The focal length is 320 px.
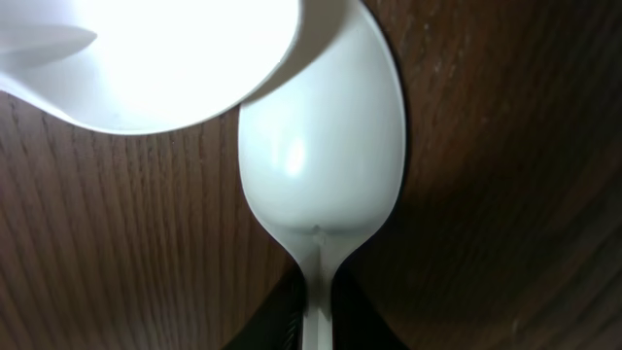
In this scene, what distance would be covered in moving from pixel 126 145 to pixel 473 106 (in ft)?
0.272

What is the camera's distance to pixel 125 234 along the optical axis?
0.093 m

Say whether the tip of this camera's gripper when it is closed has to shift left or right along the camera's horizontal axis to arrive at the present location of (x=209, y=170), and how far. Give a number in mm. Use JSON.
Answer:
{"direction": "left", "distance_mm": 26}

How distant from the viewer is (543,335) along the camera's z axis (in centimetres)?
11.1

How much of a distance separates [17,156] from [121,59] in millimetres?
48

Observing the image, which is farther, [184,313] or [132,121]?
[184,313]

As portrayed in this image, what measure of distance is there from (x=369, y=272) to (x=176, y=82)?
74mm

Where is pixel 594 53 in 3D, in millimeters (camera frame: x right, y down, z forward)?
(57, -25, 64)

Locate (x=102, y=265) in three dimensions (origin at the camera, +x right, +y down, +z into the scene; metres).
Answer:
(-0.068, 0.029, 0.100)

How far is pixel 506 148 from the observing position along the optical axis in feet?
0.245

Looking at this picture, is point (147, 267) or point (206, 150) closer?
point (206, 150)

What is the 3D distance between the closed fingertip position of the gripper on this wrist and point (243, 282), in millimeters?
23

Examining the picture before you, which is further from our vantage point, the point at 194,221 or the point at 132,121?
the point at 194,221

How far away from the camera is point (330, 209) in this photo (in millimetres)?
79

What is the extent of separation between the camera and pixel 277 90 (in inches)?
2.62

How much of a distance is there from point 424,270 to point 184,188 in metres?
0.074

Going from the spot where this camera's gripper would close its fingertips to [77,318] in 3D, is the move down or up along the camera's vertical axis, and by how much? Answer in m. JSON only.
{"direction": "down", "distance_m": 0.019}

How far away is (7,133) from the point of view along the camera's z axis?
0.078 meters

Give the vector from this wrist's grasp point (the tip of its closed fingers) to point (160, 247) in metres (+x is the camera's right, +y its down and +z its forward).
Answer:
(-0.045, -0.012, 0.000)

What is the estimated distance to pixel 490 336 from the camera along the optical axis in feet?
0.368

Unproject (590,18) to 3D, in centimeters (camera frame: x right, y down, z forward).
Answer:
(5.4, -3.0, 6.1)

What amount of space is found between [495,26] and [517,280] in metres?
0.076

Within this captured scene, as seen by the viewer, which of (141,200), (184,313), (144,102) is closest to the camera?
(144,102)

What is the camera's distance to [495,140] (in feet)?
0.242

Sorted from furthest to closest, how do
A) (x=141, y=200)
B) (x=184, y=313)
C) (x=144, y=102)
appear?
(x=184, y=313) → (x=141, y=200) → (x=144, y=102)

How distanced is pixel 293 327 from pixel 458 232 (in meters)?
0.051

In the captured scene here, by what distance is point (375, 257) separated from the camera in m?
0.094
